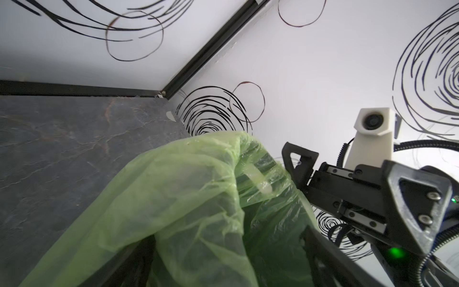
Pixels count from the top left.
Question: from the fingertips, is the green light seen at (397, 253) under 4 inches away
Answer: no

